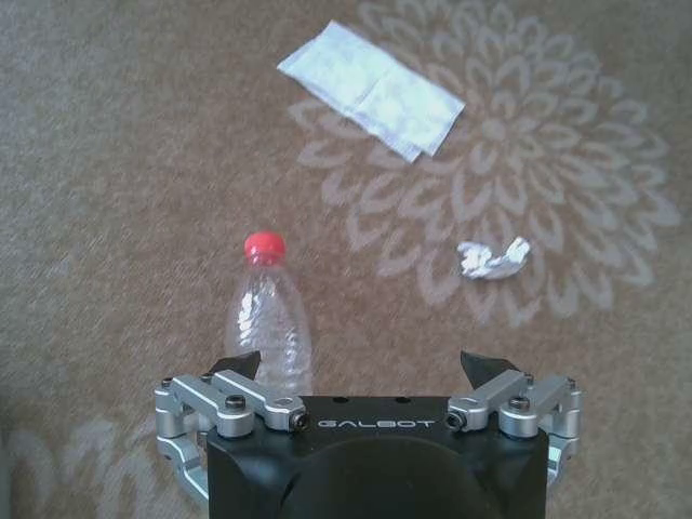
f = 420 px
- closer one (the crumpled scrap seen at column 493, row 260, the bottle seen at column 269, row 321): bottle
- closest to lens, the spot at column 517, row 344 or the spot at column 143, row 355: spot at column 143, row 355
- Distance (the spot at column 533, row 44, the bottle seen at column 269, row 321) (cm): 50
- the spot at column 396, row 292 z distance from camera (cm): 39
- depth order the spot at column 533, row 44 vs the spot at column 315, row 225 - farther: spot at column 533, row 44
